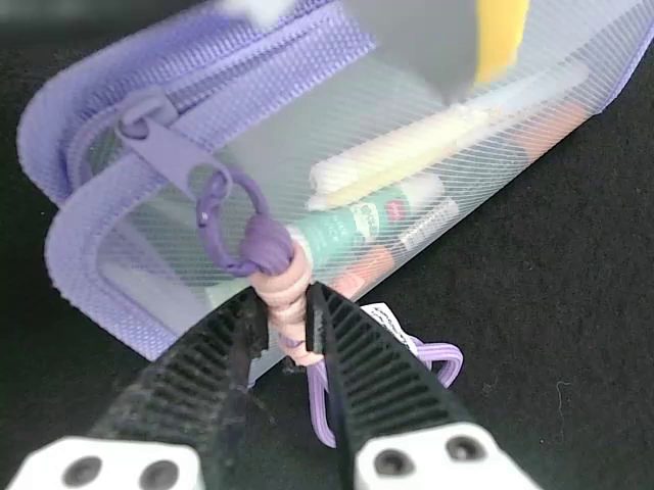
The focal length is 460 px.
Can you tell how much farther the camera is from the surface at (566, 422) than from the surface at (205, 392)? 14.6 cm
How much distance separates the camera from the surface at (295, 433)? 22.5 cm
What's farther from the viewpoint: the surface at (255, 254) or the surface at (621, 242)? the surface at (621, 242)
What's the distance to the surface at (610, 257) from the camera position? 25.5 cm
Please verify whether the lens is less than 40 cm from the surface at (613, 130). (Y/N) Y
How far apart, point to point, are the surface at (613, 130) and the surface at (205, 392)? 26.6 cm
